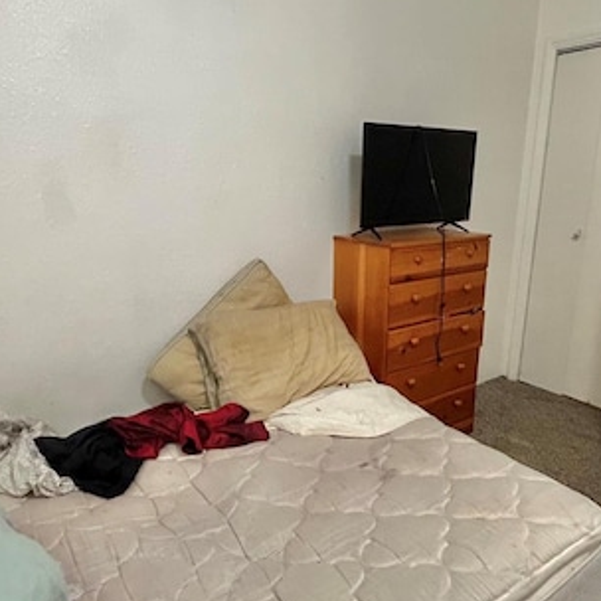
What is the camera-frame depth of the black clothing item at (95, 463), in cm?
158.1
